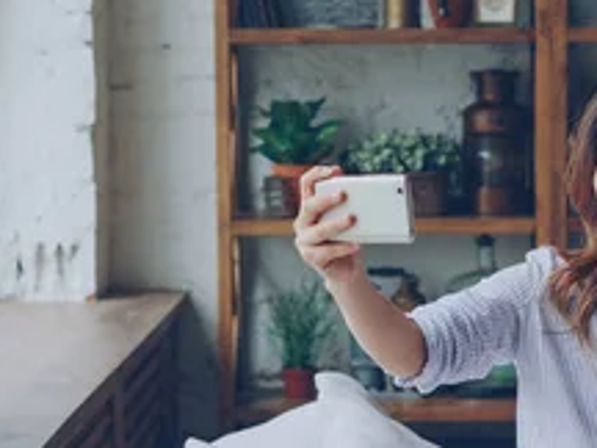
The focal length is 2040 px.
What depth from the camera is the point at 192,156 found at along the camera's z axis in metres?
5.82

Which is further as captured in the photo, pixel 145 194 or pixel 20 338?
pixel 145 194

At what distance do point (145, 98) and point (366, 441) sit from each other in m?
2.60

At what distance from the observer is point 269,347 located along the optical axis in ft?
19.4

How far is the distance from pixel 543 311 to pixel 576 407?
14 cm

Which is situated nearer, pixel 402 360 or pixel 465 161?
pixel 402 360

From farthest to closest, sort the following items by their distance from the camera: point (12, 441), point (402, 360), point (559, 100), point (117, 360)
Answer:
point (559, 100) → point (117, 360) → point (12, 441) → point (402, 360)

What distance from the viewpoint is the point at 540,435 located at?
2634mm

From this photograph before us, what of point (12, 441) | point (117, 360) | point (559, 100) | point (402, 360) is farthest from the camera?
point (559, 100)

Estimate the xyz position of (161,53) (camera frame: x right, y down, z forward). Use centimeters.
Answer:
(-38, -47, 579)

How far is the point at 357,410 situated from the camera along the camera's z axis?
3.50 meters

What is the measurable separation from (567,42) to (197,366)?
1.40 metres

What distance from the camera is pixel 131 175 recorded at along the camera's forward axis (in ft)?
19.1

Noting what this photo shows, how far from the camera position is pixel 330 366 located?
5.85 m

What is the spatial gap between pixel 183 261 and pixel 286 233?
0.40 m

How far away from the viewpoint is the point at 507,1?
5.54m

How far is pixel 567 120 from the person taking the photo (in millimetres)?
5536

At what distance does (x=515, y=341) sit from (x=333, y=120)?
3.11m

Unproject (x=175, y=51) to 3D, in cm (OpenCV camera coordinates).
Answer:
(-34, -48, 578)

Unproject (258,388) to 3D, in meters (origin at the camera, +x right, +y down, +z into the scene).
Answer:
(-0.11, 0.47, 5.85)

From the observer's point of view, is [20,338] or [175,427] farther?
[175,427]

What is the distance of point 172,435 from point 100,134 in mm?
848

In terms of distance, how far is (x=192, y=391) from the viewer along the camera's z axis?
5.85 m
